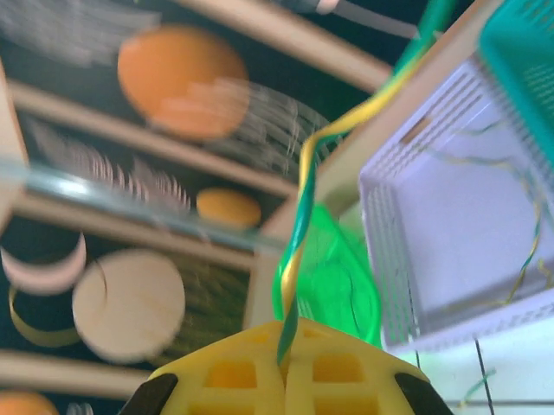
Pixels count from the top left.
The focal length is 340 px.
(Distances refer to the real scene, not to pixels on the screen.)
far object point [144, 264] vs point [393, 349]: Point [144, 264].
real distance point [144, 264] to point [393, 349]: 26 in.
point [80, 213] depth (from camera): 34 in.
